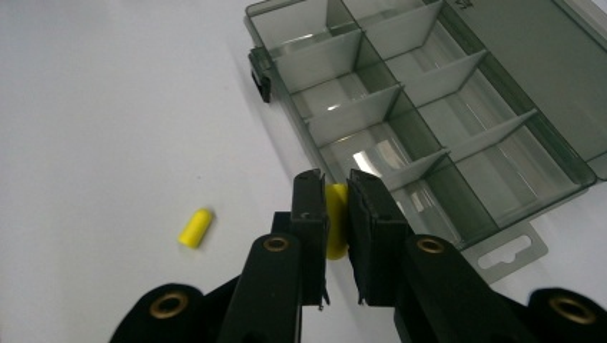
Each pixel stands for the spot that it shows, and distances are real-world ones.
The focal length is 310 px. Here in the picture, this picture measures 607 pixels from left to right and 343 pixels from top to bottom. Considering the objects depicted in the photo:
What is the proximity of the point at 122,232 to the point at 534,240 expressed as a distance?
0.24 meters

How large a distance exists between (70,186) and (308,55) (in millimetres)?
183

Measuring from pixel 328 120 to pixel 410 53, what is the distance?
11.1cm

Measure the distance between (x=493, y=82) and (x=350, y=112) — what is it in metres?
0.10

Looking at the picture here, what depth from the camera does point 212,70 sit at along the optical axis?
244mm

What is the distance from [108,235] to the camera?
7.75 inches

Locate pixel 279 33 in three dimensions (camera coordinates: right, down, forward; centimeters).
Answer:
(-1.7, -10.4, 23.4)

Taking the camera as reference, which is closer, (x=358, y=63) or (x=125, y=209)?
(x=125, y=209)

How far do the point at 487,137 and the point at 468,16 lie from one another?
13.4cm

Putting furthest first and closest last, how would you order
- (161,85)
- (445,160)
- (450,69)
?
(161,85), (450,69), (445,160)

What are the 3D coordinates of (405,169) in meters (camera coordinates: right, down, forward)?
(0.055, -0.001, 0.167)

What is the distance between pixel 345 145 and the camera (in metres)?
0.22

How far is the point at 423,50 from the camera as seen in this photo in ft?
0.81

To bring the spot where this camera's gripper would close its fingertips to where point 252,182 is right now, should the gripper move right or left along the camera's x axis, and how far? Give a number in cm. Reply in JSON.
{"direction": "left", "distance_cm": 4.2}

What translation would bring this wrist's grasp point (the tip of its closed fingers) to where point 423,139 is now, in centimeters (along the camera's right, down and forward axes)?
(6.3, -2.6, 7.3)

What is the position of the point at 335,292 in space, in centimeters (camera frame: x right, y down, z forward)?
(1.9, 7.1, 18.1)

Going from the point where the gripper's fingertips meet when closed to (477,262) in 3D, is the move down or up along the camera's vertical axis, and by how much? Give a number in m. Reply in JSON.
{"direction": "down", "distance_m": 0.039}

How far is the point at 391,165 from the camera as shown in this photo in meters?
0.21

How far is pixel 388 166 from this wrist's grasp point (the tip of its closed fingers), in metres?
0.11

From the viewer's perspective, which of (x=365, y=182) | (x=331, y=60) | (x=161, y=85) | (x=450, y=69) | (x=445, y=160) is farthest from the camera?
(x=161, y=85)

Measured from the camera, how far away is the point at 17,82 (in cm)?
24.4

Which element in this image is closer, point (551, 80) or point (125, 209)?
point (125, 209)

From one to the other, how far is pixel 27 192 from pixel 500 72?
31.9cm

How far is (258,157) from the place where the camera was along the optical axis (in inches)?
8.46

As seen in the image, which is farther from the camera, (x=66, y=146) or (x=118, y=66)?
(x=118, y=66)

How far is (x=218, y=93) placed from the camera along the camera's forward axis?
0.24 metres

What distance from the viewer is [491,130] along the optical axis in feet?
0.57
